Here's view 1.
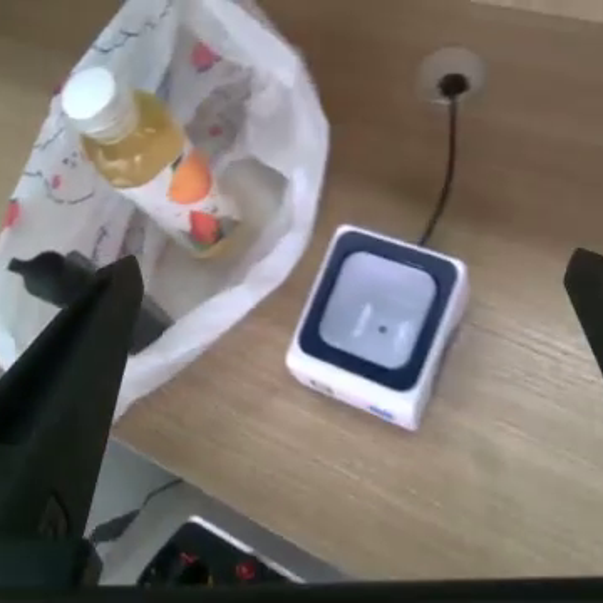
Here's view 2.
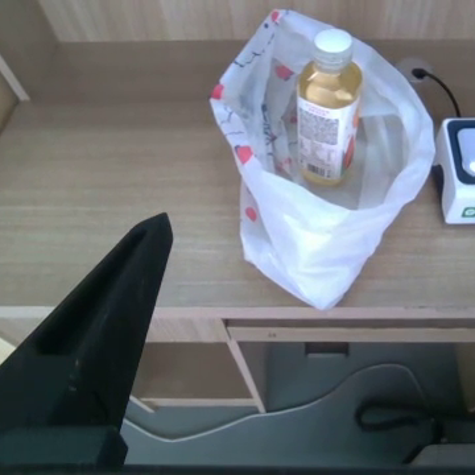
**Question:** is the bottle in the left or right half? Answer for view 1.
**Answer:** left

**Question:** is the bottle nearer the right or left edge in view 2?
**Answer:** right

